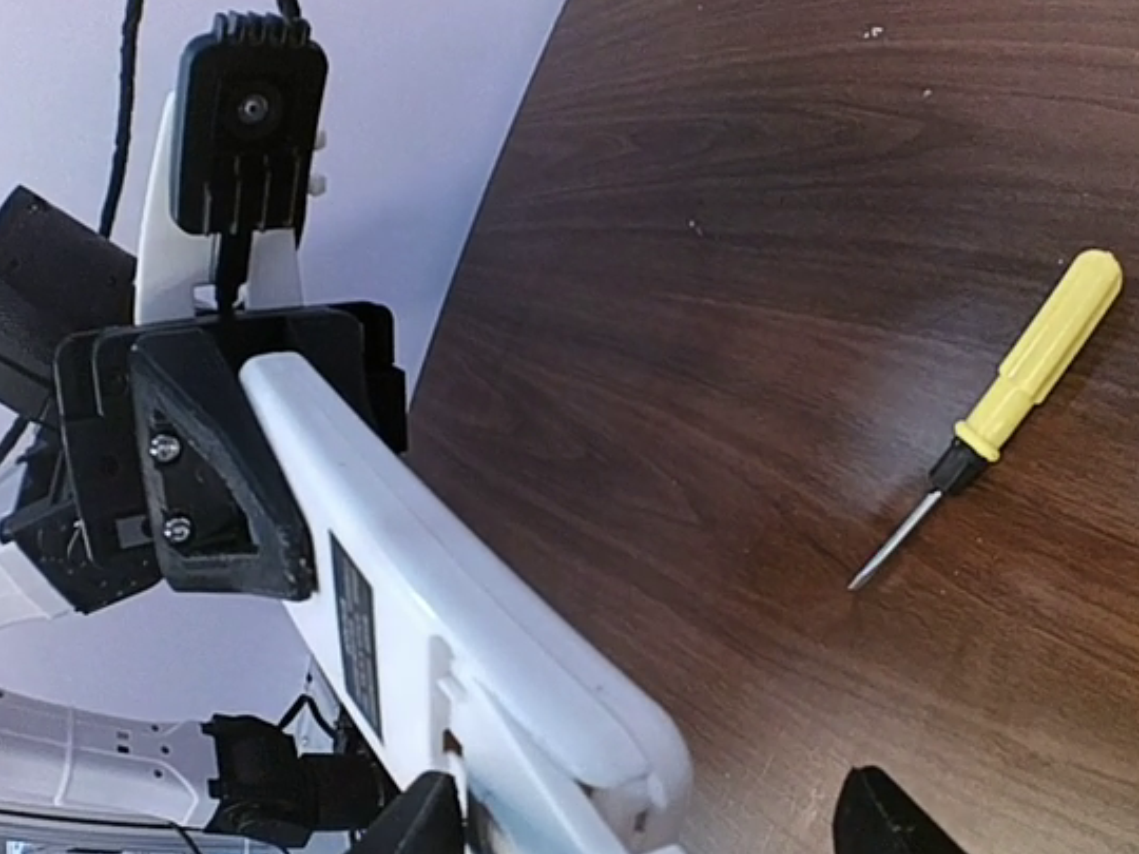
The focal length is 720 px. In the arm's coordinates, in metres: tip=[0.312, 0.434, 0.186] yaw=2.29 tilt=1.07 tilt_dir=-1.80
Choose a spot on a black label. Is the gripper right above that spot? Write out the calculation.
Black label: at (355, 589)
Going straight down, the gripper lands at: (650, 811)
Offset right in the picture ≈ -0.029 m
Offset up in the picture ≈ 0.032 m
Picture right, in the arm's axes = (cos(yaw), sin(yaw)) = (cos(2.29), sin(2.29)) = (-0.659, 0.752)
Picture up, in the arm's axes = (-sin(yaw), cos(yaw)) = (-0.752, -0.659)
Move = offset right × picture right + offset up × picture up = -0.029 × (-0.659, 0.752) + 0.032 × (-0.752, -0.659) = (-0.005, -0.043) m
Goal = tip + move = (0.312, 0.434) + (-0.005, -0.043) = (0.307, 0.391) m
Length of the move = √((-0.005)² + (-0.043)²) = 0.043 m
Lined up (within 0.02 m)? 0.043 ≥ 0.02, so no
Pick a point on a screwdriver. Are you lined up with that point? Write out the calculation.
Screwdriver: at (1080, 300)
Going straight down, the gripper lands at: (650, 811)
Offset right in the picture ≈ 0.049 m
Offset up in the picture ≈ 0.127 m
Picture right, in the arm's axes = (cos(yaw), sin(yaw)) = (cos(2.29), sin(2.29)) = (-0.659, 0.752)
Picture up, in the arm's axes = (-sin(yaw), cos(yaw)) = (-0.752, -0.659)
Move = offset right × picture right + offset up × picture up = 0.049 × (-0.659, 0.752) + 0.127 × (-0.752, -0.659) = (-0.128, -0.047) m
Goal = tip + move = (0.312, 0.434) + (-0.128, -0.047) = (0.184, 0.387) m
Length of the move = √((-0.128)² + (-0.047)²) = 0.136 m
Lined up (within 0.02 m)? 0.136 ≥ 0.02, so no
